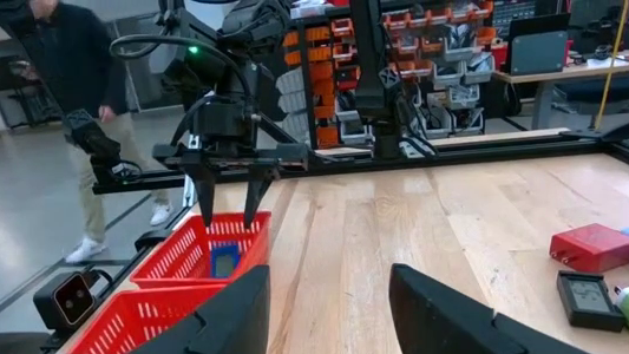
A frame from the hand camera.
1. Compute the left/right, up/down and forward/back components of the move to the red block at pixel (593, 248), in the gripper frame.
right: 27.8 cm / down: 10.3 cm / forward: 23.5 cm
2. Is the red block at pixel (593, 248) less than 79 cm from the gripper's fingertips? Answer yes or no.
yes
